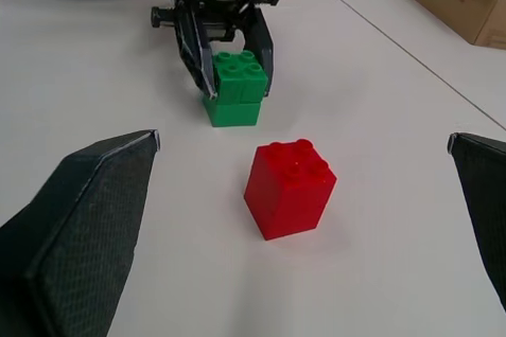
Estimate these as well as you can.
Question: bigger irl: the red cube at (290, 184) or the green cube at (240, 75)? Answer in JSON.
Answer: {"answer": "red cube"}

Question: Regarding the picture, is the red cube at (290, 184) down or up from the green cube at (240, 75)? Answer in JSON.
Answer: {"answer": "down"}

